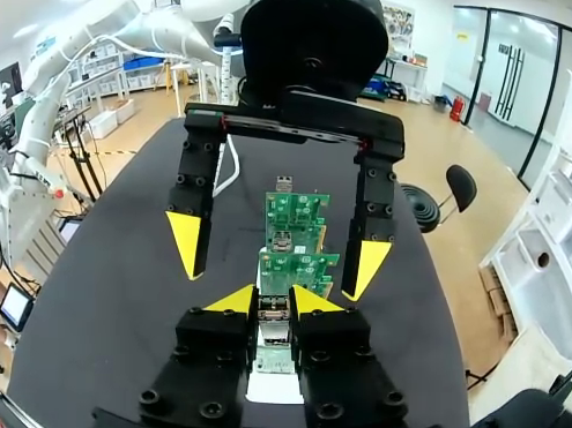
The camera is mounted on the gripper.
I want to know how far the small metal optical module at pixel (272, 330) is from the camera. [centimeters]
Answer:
11.2 centimeters
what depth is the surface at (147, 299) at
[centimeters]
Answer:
29.1 centimeters
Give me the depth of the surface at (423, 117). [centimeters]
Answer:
310.4 centimeters
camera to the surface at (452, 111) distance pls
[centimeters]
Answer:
326.7 centimeters
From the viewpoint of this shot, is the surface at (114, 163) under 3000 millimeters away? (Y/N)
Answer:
Y
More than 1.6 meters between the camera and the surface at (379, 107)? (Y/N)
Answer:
Y
